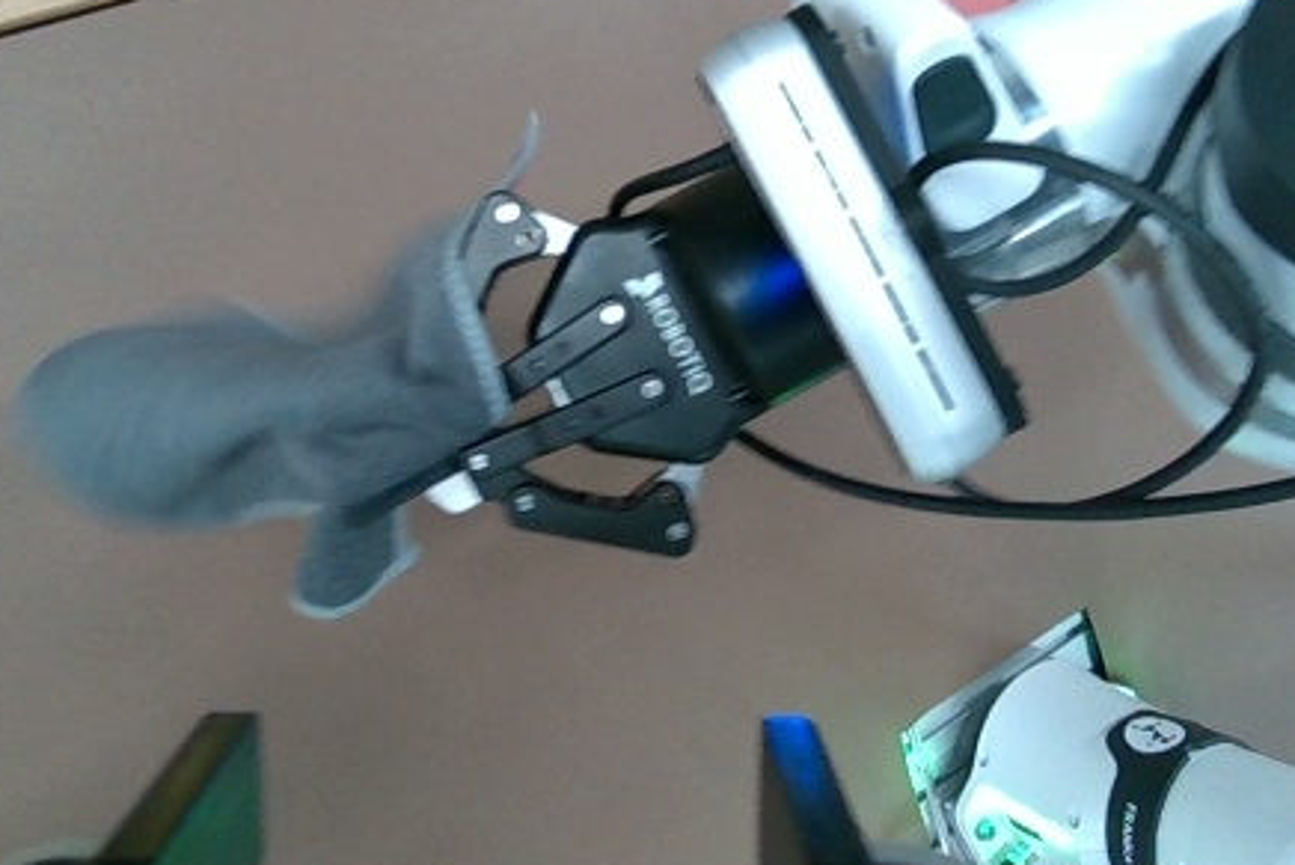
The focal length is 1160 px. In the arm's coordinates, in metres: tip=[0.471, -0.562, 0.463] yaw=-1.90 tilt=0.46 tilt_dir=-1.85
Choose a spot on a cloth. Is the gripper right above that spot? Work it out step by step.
Cloth: at (221, 417)
Spot straight below the gripper: (246, 495)
Error right in the picture ≈ -0.007 m
Error up in the picture ≈ 0.026 m
Picture right, in the arm's axes = (cos(yaw), sin(yaw)) = (cos(-1.90), sin(-1.90)) = (-0.323, -0.946)
Picture up, in the arm's axes = (-sin(yaw), cos(yaw)) = (0.946, -0.323)
Move = error right × picture right + error up × picture up = -0.007 × (-0.323, -0.946) + 0.026 × (0.946, -0.323) = (0.027, -0.002) m
New position = tip + move = (0.471, -0.562) + (0.027, -0.002) = (0.498, -0.564) m
Length of the move = √(0.027² + (-0.002)²) = 0.027 m
Lined up (within 0.02 m)? 0.027 ≥ 0.02, so no
